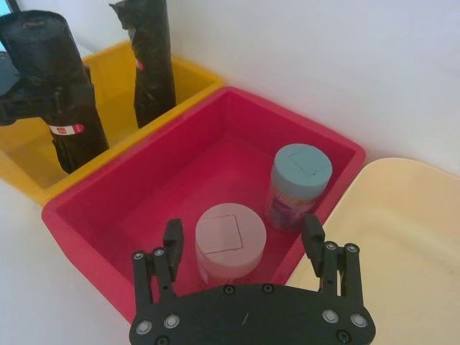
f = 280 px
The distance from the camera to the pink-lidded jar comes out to 188 millimetres.
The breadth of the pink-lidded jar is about 47 millimetres.
